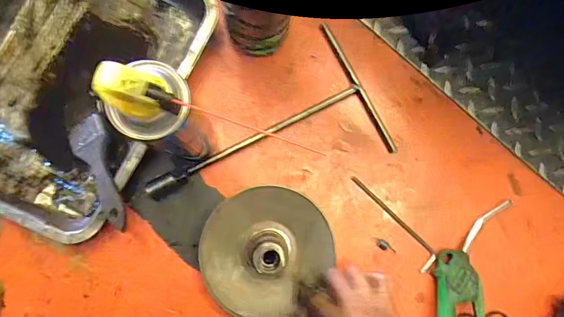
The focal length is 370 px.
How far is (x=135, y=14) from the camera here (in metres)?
0.481

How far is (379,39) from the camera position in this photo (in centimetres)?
49.5

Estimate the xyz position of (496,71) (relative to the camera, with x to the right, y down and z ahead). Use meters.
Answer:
(0.287, -0.117, 0.492)

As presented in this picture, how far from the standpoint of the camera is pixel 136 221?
0.461m

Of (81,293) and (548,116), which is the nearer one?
(81,293)

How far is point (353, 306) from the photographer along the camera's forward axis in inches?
14.43

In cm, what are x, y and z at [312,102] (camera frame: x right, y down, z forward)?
(4.0, -7.5, 49.0)

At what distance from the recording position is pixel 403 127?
0.483 metres

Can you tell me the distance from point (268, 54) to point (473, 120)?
0.940 ft

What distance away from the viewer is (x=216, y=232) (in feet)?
1.424

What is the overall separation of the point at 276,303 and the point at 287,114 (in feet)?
0.770

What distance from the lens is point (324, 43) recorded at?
48.8cm

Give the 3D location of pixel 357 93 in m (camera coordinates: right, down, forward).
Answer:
(0.099, -0.086, 0.483)

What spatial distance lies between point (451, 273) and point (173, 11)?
1.594 feet

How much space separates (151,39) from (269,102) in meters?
0.175

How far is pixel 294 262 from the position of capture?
0.444m

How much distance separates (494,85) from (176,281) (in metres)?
0.489

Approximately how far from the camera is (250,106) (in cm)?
48.2

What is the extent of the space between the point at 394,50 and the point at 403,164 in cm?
15.5
